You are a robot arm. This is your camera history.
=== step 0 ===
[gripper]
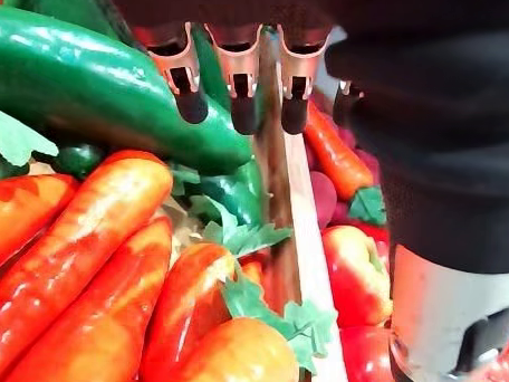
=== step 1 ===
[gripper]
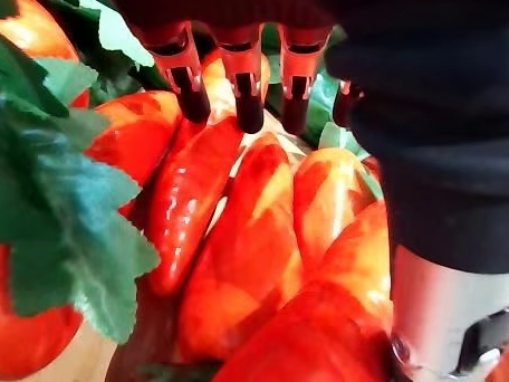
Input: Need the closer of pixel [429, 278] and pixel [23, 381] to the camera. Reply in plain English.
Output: Between pixel [23, 381] and pixel [429, 278], the nearer to the camera turns out to be pixel [429, 278].
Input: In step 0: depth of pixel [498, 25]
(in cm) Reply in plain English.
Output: Pixel [498, 25] has a depth from the camera of 4.3 cm.
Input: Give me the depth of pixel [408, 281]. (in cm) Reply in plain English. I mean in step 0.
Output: Pixel [408, 281] lies at roughly 7.4 cm from the camera.
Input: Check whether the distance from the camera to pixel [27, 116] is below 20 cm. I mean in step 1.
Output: Yes.
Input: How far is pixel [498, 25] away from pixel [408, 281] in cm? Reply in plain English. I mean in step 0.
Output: distance from pixel [498, 25] to pixel [408, 281] is roughly 5.3 cm
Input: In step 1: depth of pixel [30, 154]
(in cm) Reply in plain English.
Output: Looking through the camera, pixel [30, 154] is about 9.0 cm away.
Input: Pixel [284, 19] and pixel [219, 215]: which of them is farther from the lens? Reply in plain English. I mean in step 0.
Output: Of pixel [284, 19] and pixel [219, 215], the more remote from the camera is pixel [219, 215].
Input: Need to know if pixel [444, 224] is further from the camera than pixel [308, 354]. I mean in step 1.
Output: No.
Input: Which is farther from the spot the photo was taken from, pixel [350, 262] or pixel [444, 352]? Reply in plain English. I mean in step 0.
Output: Comparing how far pixel [350, 262] and pixel [444, 352] are from the camera, the farther is pixel [350, 262].
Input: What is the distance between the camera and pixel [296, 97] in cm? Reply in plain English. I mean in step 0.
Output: The camera is separated from pixel [296, 97] by 15.5 cm.
